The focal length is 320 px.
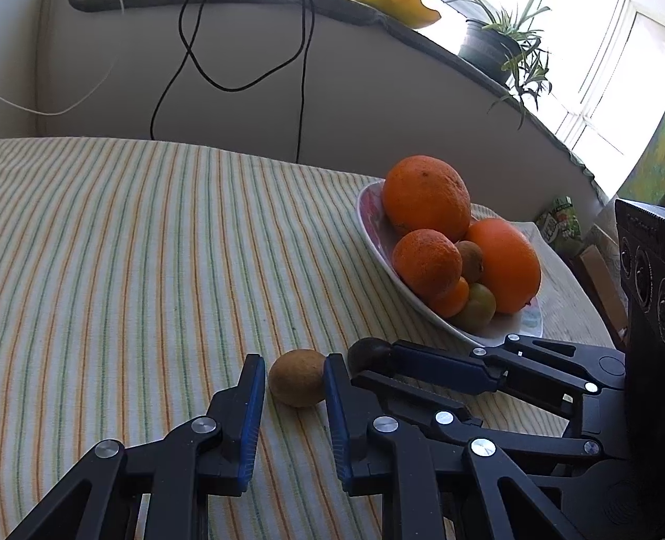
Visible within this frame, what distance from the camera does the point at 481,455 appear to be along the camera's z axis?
0.06 m

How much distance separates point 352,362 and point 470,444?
0.09 m

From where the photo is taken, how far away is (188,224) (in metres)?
0.18

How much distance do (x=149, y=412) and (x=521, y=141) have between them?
30.57 inches

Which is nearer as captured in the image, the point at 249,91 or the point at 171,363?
the point at 171,363

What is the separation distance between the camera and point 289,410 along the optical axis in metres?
0.13

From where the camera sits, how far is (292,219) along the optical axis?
226 mm

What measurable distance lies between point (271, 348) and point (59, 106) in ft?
1.51

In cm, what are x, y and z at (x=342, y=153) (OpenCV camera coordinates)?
(1.9, -19.3, 51.1)

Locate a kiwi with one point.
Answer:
(298, 377)

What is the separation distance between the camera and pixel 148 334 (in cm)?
12.4

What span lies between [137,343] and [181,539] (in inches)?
3.99

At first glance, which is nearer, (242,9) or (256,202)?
(256,202)

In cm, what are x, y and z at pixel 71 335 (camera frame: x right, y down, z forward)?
(-11.3, 2.8, 10.5)

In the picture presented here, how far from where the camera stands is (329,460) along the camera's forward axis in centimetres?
11.7

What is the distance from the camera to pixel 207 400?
117 millimetres

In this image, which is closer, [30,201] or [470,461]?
[470,461]

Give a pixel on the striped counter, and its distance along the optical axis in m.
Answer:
(89, 256), 0.135 m

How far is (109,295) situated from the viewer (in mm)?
127
